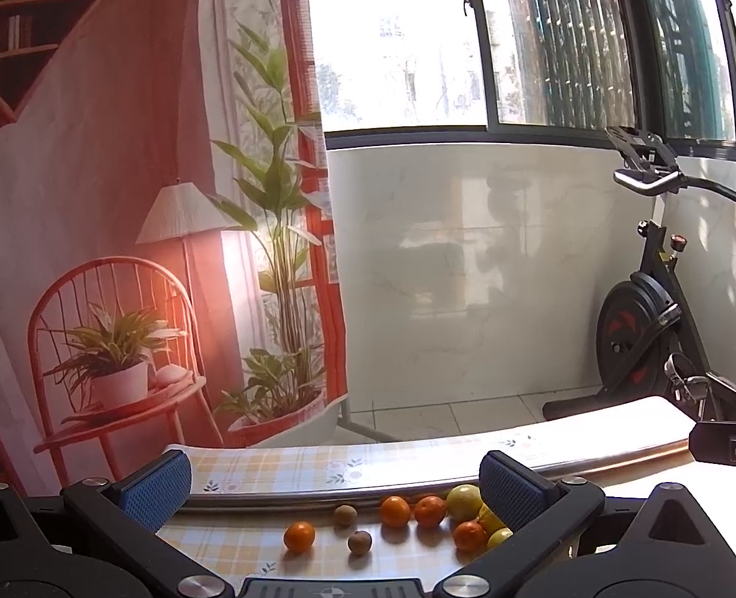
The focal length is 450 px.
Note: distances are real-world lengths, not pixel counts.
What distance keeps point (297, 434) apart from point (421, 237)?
30.82 inches

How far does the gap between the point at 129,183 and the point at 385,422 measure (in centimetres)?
121.4

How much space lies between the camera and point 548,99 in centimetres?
161.8

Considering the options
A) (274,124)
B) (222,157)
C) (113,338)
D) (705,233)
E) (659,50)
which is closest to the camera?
(113,338)

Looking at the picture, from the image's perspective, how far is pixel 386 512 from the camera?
1.642ft

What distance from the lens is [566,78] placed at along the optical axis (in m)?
1.616

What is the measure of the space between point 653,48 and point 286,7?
1.548 meters

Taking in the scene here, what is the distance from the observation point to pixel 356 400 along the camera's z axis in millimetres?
1678

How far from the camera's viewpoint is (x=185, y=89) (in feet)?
3.021

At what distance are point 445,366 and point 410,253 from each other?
17.86 inches

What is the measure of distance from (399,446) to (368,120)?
1.293 meters

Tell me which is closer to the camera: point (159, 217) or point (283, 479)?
point (283, 479)

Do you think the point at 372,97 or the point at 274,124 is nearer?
the point at 274,124

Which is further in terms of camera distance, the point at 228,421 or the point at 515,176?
the point at 515,176

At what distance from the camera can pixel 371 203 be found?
152.1 centimetres

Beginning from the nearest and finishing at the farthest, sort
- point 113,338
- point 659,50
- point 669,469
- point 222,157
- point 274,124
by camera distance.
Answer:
point 669,469 → point 113,338 → point 222,157 → point 274,124 → point 659,50

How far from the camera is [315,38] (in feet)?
4.889

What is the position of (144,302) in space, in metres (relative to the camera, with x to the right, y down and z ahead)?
(-0.498, -0.002, 0.925)

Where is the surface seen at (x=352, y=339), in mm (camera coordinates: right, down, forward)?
(-56, 148, 1632)

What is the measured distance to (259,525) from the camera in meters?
0.513

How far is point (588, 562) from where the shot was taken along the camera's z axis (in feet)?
0.193

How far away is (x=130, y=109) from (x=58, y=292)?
1.398 feet

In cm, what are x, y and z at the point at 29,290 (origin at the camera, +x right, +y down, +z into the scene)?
(-67.6, -3.7, 72.1)
